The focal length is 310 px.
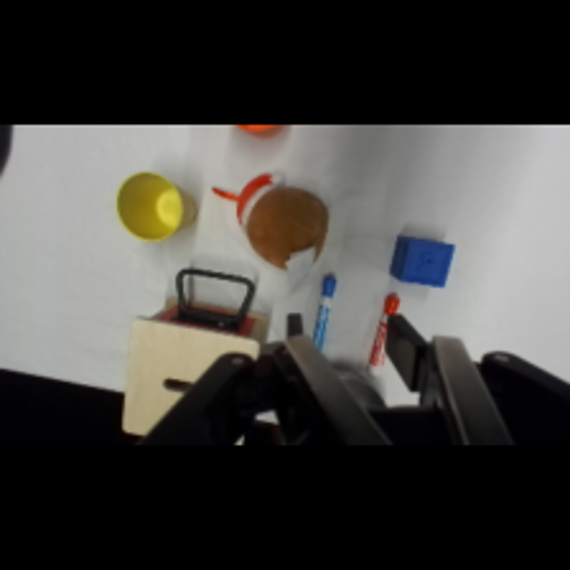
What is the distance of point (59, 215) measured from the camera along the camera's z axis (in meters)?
0.442

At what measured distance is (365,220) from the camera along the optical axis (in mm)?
419

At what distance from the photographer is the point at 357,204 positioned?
0.416 metres

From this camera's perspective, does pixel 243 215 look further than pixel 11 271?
No

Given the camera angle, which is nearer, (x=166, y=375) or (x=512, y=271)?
(x=166, y=375)

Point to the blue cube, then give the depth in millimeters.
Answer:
[421,260], 374 millimeters

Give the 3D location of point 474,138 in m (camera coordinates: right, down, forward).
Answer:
(0.241, -0.192, 0.393)

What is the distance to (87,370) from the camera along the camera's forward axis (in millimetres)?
489

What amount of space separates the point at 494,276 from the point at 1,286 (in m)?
0.723

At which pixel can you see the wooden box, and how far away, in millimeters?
(189, 370), 362 millimeters

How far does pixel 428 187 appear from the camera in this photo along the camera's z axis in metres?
0.407

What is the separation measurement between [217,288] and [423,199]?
0.310 metres

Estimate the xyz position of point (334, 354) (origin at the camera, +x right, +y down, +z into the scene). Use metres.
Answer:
(0.072, 0.099, 0.460)

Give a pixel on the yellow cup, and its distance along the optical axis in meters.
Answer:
(151, 204), 0.415 meters

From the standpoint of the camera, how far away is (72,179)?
0.431 metres

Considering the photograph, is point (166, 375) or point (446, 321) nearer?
point (166, 375)

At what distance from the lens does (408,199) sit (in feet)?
1.349

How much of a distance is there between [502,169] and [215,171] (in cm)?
37.7

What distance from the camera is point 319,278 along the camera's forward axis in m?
0.438

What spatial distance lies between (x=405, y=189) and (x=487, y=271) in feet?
0.525
